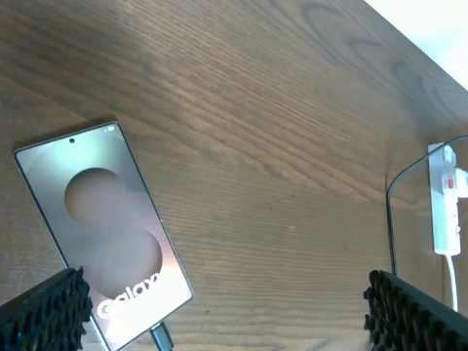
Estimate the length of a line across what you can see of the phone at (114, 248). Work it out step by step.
True span ≈ 16.1 cm
Edge pixels: (64, 135), (149, 328)
Apparent span = √((149 - 64)² + (328 - 135)²) = 211 px
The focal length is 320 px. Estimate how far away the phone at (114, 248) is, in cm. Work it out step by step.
Distance from the camera = focal length · true span / apparent span = 320 · 16.1 / 211 = 24.4 cm
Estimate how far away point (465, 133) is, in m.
0.763
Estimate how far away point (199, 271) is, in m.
0.291
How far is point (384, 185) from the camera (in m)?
0.505
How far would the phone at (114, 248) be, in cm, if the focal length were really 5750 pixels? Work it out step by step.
Distance from the camera = focal length · true span / apparent span = 5750 · 16.1 / 211 = 438.7 cm
